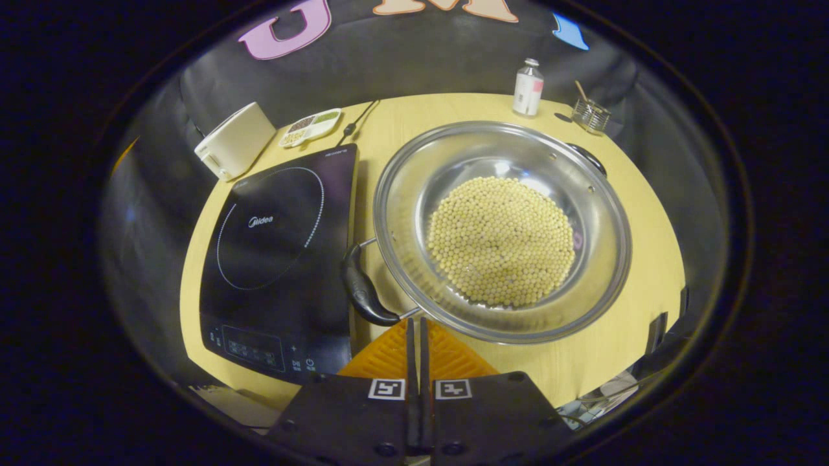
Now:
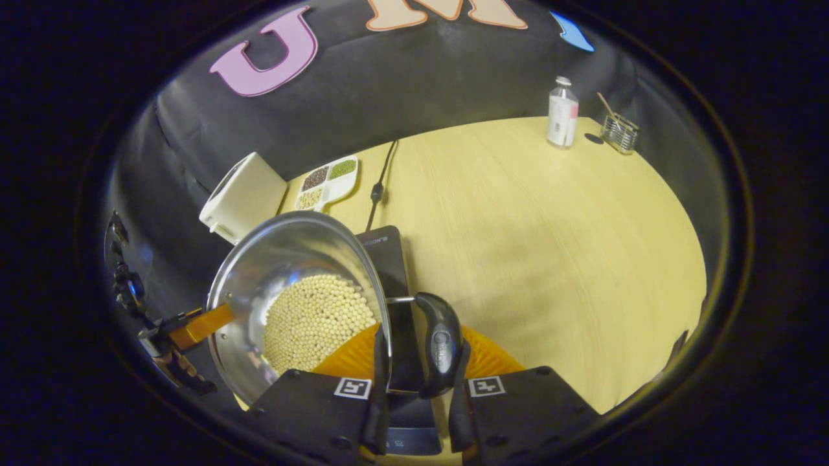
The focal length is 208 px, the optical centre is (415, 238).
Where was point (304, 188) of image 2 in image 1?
[290, 130]
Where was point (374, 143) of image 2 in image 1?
[359, 101]
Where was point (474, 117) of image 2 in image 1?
[451, 88]
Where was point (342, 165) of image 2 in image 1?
[326, 115]
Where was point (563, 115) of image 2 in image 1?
[526, 88]
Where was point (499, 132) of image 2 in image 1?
[470, 101]
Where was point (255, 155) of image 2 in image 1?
[254, 104]
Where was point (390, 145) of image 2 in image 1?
[372, 102]
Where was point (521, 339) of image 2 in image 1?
[453, 247]
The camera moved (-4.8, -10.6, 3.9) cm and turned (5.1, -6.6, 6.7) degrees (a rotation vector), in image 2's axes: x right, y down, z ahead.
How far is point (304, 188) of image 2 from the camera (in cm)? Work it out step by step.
Match in image 1: (290, 130)
Lens distortion: too large to triangulate
Depth by eye ≈ 42.4 cm
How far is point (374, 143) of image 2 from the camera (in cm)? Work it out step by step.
Match in image 1: (359, 101)
Lens distortion: too large to triangulate
Depth by eye ≈ 46.7 cm
